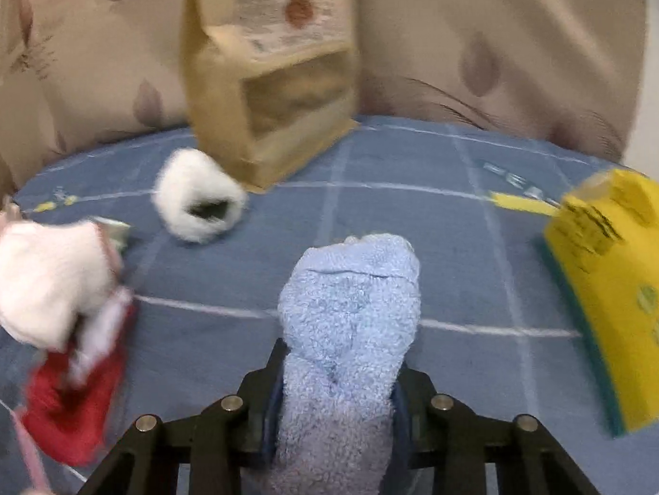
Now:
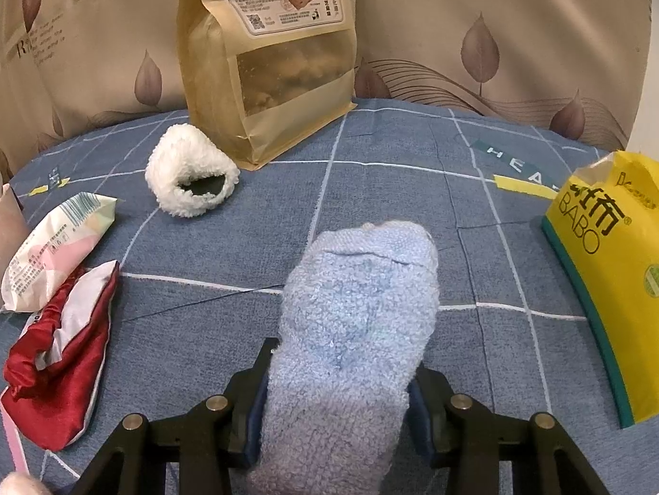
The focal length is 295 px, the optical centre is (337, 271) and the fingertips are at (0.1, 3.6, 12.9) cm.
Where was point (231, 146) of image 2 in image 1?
[238, 170]
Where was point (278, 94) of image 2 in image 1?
[282, 117]
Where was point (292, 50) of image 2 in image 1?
[295, 73]
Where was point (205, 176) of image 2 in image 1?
[214, 202]
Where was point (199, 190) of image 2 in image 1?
[209, 216]
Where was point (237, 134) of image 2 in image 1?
[243, 158]
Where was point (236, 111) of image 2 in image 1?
[241, 136]
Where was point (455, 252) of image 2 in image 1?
[452, 273]
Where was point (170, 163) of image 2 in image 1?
[180, 190]
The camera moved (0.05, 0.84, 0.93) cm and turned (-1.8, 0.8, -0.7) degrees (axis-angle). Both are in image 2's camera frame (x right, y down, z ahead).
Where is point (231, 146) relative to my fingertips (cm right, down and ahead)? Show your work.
Match in image 1: (238, 170)
Lens distortion: too large to triangulate
Depth ≈ 21.4 cm
Right of the camera ≈ -8.6 cm
Down from the camera ≈ -10.2 cm
Offset = (right, down, depth) - fingertips = (-8.6, -10.2, 21.4) - (0.1, 3.6, 12.9) = (-8.7, -13.8, 8.5) cm
Between the fingers? no
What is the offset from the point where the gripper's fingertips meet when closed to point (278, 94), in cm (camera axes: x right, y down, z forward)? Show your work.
Match in image 1: (282, 117)
Lens distortion: too large to triangulate
Depth ≈ 19.8 cm
Right of the camera ≈ -4.6 cm
Down from the camera ≈ -13.9 cm
Offset = (right, down, depth) - fingertips = (-4.6, -13.9, 19.8) - (0.1, 3.6, 12.9) = (-4.7, -17.5, 6.9) cm
Between the fingers? no
